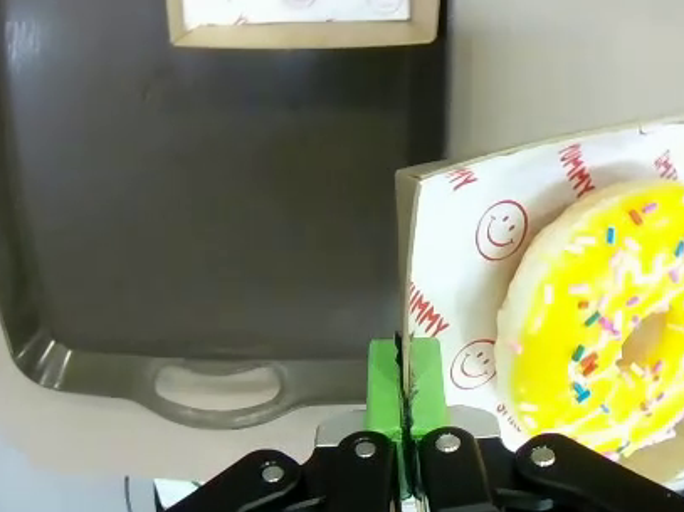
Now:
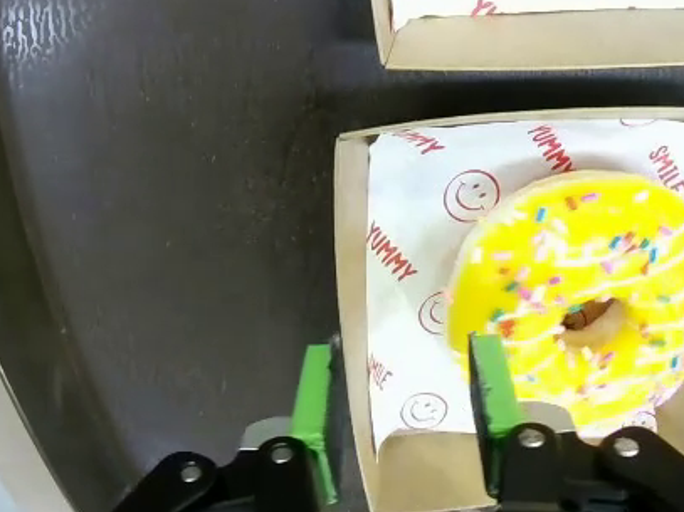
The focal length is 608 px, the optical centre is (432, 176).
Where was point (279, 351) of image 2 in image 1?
[138, 225]
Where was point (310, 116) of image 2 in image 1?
[158, 81]
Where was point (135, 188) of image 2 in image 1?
[67, 118]
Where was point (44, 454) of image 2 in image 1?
out of view
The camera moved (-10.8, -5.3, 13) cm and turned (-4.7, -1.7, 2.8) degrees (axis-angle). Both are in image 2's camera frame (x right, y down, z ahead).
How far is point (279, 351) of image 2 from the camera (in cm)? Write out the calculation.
In image 1: (138, 225)
Lens distortion: too large to triangulate
Depth by eye: about 20.8 cm
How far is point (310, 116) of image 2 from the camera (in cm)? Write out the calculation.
In image 1: (158, 81)
Lens distortion: too large to triangulate
Depth by eye: about 17.9 cm
